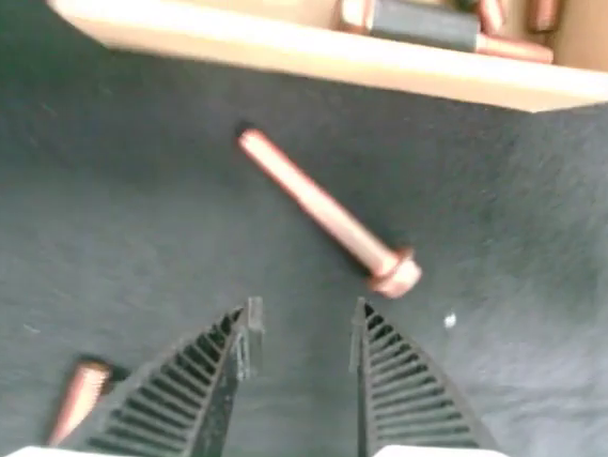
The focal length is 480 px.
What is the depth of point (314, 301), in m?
0.176
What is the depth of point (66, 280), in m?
0.167
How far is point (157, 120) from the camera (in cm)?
16.1
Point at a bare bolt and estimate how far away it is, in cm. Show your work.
Location: (324, 214)
Endpoints: (244, 153), (412, 286)
Size in the image = sqrt((412 - 244)^2 + (286 - 153)^2) = 214 px
Physical size: about 7.4 cm
Depth = focal length * physical size / size in the image = 480 * 7.4 / 214 = 16.6 cm
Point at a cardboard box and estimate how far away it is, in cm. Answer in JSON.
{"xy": [277, 48], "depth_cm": 12.4}
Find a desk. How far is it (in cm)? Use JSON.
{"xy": [117, 214], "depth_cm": 16.4}
